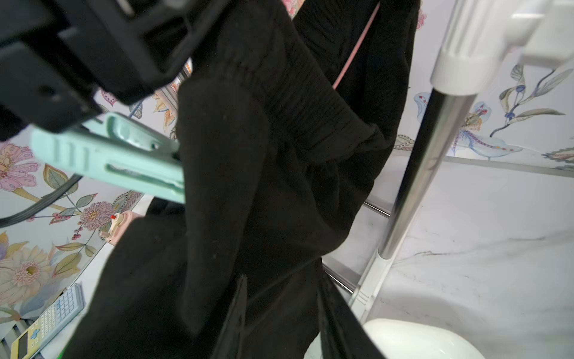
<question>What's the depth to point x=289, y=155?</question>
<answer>Point x=289, y=155 sits about 11 centimeters away.</answer>
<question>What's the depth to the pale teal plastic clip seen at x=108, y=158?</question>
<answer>The pale teal plastic clip seen at x=108, y=158 sits about 7 centimeters away.</answer>
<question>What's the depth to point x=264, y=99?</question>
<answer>Point x=264, y=99 sits about 7 centimeters away.</answer>
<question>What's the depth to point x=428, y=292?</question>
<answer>Point x=428, y=292 sits about 34 centimeters away.</answer>
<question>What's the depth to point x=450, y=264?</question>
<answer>Point x=450, y=264 sits about 36 centimeters away.</answer>
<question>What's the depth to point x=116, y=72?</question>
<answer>Point x=116, y=72 sits about 5 centimeters away.</answer>
